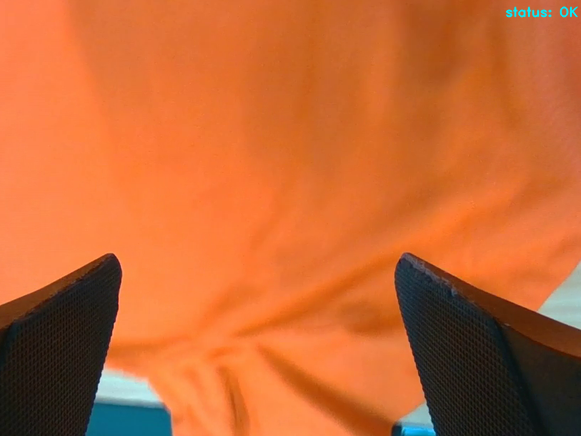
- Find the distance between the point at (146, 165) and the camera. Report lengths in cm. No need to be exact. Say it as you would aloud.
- Twenty-two centimetres
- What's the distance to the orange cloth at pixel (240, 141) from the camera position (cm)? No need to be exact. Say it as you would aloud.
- Twenty centimetres
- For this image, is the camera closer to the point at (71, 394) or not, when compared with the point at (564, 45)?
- Yes
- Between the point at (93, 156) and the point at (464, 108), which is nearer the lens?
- The point at (464, 108)
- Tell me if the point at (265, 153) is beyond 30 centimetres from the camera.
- No
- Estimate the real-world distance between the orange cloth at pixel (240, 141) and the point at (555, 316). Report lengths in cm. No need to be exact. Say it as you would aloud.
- Eighteen centimetres
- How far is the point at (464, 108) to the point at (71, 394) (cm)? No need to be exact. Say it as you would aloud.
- Seventeen centimetres
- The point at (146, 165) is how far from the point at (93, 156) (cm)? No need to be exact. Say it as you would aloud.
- Three centimetres
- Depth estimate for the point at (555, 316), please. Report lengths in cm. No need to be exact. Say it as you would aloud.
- Twenty-three centimetres
